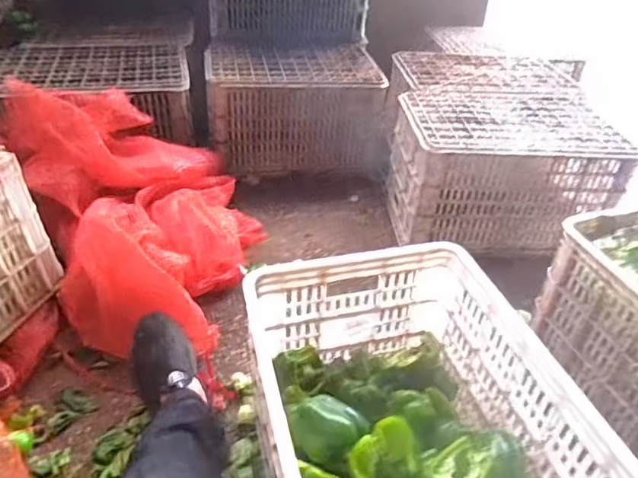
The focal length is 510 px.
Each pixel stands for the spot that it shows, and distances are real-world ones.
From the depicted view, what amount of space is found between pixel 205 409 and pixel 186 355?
144 mm

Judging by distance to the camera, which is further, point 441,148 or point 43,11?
point 43,11

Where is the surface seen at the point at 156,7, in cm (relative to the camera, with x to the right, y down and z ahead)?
(-64.7, -92.0, 203.4)

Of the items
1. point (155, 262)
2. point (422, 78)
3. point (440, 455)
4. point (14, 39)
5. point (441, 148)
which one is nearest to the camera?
point (440, 455)

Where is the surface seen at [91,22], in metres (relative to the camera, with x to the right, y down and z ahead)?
(-0.861, -0.821, 1.937)

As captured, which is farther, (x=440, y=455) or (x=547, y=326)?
(x=547, y=326)

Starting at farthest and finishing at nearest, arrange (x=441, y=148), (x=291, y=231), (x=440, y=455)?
(x=291, y=231)
(x=441, y=148)
(x=440, y=455)

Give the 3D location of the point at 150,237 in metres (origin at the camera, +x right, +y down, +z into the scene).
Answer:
(-0.333, -0.004, 1.008)

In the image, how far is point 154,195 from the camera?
1.178m

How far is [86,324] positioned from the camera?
957mm

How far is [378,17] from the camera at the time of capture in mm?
1970

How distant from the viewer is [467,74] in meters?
1.441

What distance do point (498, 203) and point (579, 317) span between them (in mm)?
369

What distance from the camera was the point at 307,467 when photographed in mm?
641

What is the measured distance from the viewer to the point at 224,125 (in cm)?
142.9

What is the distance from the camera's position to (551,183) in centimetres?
113.2

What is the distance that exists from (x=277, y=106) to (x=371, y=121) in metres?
0.268

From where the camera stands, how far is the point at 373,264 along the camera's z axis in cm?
77.6

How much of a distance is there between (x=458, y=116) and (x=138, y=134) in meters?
0.781

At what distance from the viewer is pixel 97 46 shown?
62.40 inches

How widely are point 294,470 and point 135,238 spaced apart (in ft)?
1.934

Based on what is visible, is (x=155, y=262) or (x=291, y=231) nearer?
(x=155, y=262)

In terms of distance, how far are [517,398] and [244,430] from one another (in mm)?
431
